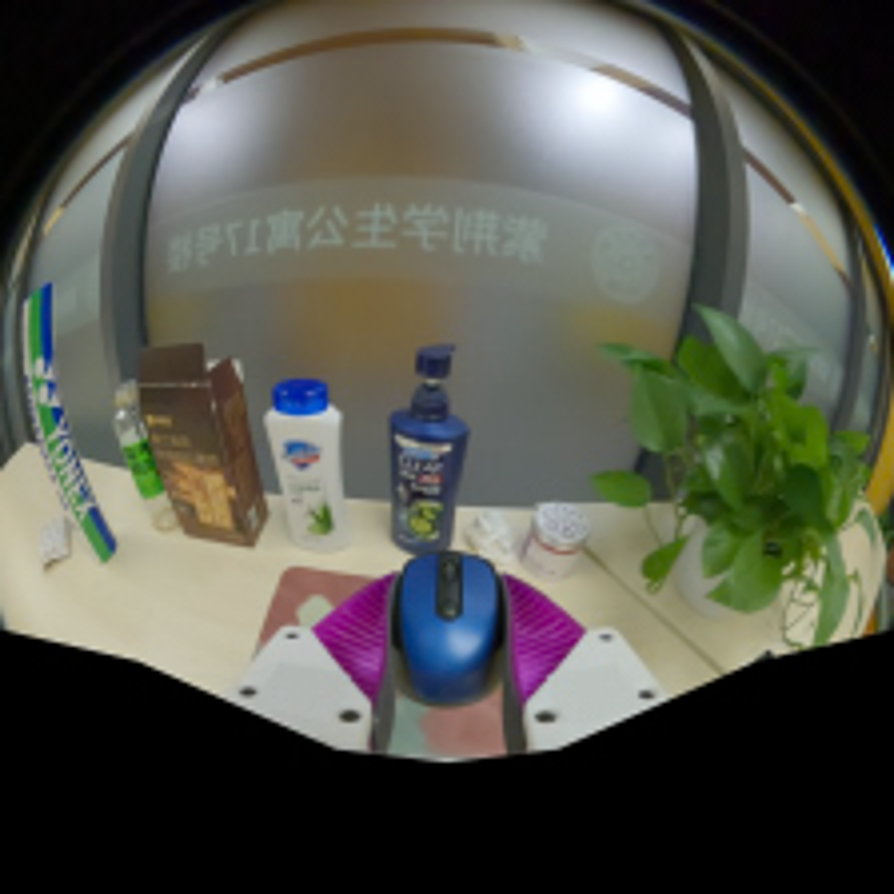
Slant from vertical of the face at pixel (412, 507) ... 0 degrees
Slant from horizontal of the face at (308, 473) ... 89 degrees
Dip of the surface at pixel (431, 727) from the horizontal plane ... 0 degrees
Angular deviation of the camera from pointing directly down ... 59 degrees
